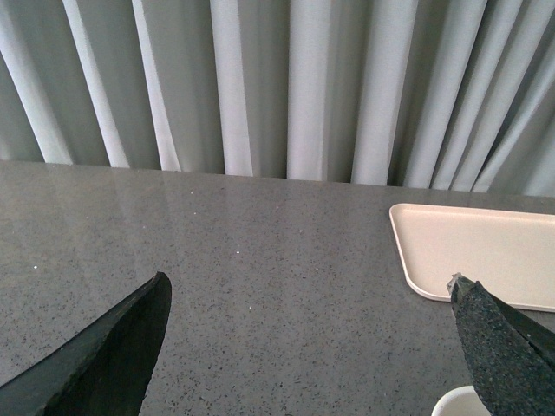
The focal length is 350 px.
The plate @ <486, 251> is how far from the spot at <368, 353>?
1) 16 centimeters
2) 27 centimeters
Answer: 2) 27 centimeters
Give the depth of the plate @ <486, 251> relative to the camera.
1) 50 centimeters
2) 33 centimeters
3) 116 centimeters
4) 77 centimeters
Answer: 1) 50 centimeters
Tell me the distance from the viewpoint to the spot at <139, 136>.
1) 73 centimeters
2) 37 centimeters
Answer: 1) 73 centimeters
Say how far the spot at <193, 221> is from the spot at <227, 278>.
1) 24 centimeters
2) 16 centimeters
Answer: 2) 16 centimeters
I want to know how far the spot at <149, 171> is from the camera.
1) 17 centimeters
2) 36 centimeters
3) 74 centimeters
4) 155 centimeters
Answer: 3) 74 centimeters
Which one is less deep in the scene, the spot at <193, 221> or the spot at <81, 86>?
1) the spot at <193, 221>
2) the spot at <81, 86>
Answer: 1) the spot at <193, 221>
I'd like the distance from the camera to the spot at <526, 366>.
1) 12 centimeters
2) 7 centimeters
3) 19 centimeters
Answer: 2) 7 centimeters
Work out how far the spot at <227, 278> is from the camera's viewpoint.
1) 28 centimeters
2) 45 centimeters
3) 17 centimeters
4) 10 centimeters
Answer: 2) 45 centimeters
